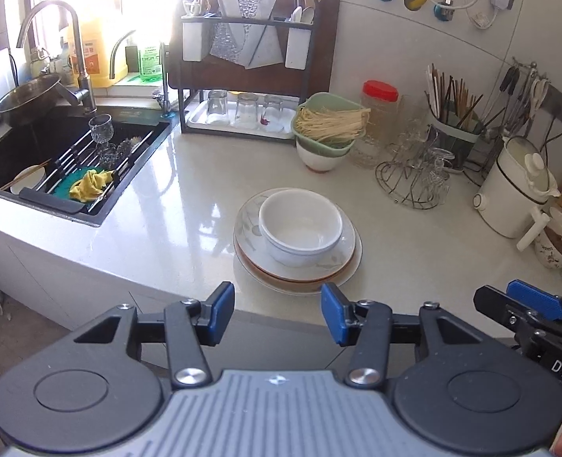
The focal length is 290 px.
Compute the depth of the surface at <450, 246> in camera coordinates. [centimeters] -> 53.0 centimeters
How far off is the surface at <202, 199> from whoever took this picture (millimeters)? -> 532 millimeters
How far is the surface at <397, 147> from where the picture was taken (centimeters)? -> 61.2 centimeters
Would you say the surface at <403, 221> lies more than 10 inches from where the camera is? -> yes
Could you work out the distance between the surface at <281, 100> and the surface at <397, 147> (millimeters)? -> 298 millimeters
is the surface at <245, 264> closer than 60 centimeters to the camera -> yes
